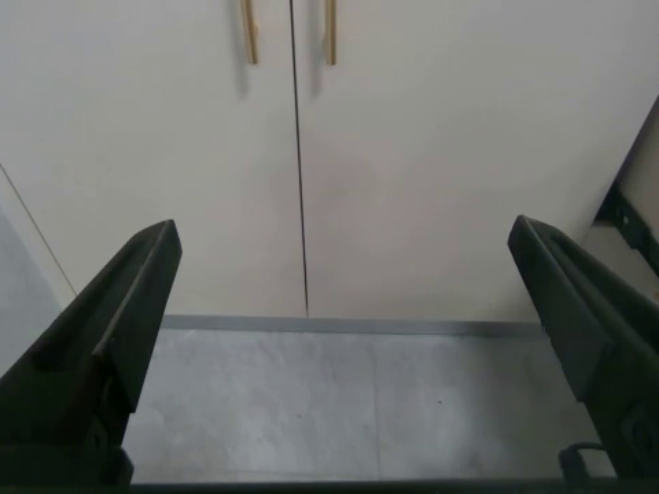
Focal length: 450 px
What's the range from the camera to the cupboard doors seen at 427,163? The camera is 577 mm from the cupboard doors seen at 427,163.
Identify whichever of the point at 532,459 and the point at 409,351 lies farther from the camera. It would be the point at 409,351.
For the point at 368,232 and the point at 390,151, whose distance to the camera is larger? The point at 368,232 is further.
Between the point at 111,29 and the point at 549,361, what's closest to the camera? The point at 111,29 is nearer.
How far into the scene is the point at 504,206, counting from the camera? Looks like 620 mm.
